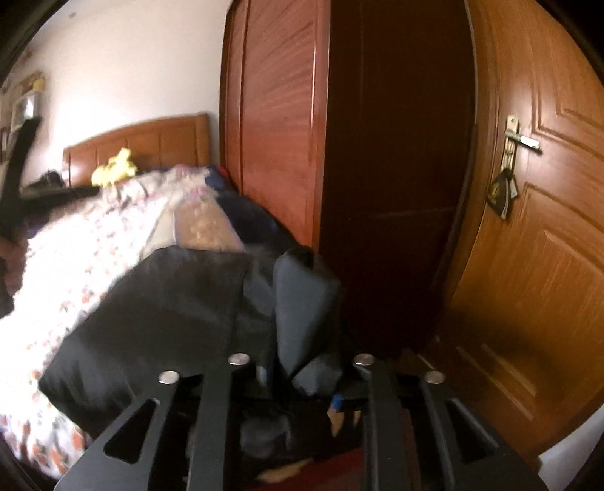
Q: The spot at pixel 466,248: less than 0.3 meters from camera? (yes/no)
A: no
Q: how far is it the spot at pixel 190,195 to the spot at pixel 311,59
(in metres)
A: 0.686 meters
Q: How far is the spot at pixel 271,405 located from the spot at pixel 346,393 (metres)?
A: 0.025 meters
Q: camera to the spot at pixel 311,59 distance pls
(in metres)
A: 0.329 meters
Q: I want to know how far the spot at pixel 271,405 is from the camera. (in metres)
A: 0.064 meters
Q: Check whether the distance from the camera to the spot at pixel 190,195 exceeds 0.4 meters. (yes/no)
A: yes
